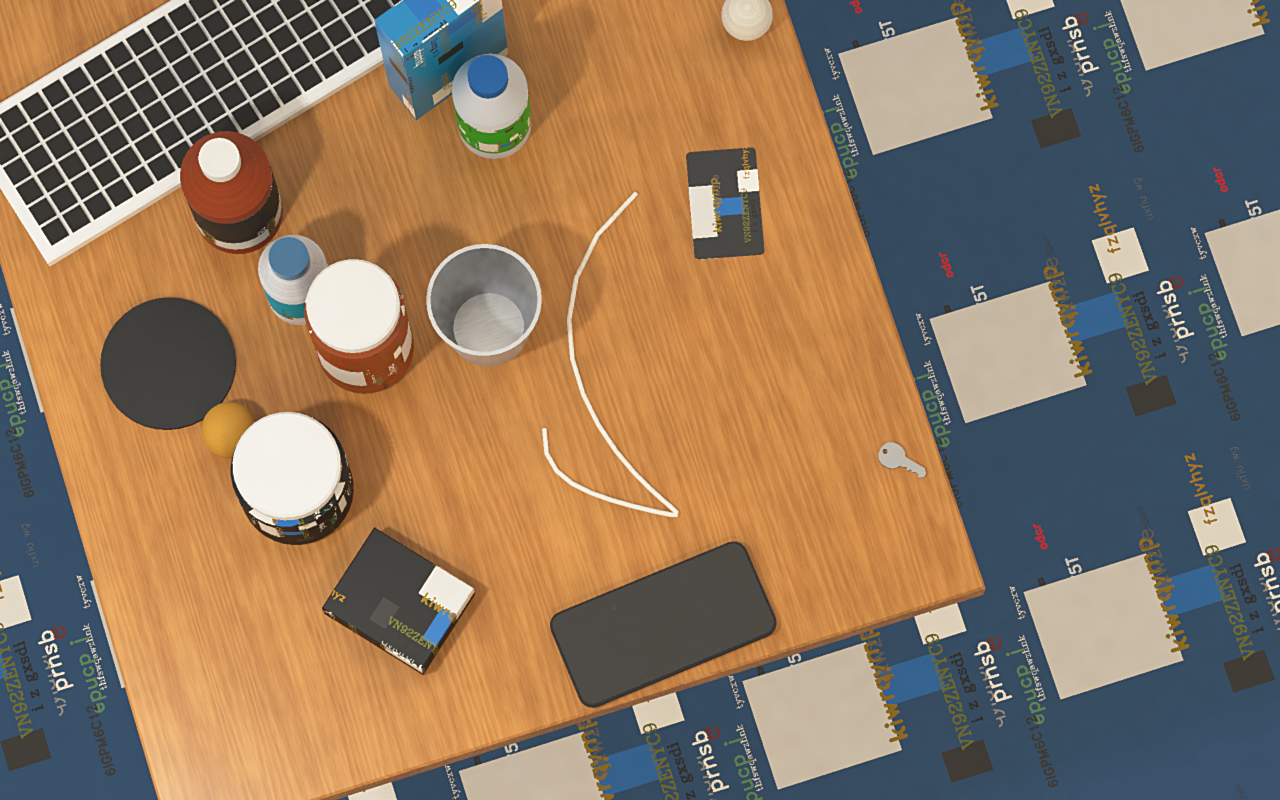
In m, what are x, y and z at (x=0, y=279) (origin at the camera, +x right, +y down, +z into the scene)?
(-0.632, -0.119, 4.196)

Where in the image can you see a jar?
(359, 326)

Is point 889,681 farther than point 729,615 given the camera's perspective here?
Yes

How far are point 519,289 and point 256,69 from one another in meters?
0.276

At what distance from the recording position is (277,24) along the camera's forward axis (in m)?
3.289

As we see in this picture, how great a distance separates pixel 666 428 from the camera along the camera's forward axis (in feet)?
10.604

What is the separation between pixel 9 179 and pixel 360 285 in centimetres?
32.9

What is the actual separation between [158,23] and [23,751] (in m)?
1.043

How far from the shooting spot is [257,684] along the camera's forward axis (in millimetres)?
3190

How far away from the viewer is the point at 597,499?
322.0 cm

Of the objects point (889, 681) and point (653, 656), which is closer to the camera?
point (653, 656)

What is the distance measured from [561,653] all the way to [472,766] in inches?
36.14

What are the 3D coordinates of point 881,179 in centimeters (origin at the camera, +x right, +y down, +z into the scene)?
(24.0, -21.9, 421.3)

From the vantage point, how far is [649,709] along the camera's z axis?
4.096 metres

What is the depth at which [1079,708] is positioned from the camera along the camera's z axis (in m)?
4.093

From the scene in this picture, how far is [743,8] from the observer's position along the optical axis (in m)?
3.265

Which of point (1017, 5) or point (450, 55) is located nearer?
point (450, 55)

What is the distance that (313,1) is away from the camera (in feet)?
10.802

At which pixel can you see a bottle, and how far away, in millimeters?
(290, 275), 3150 millimeters
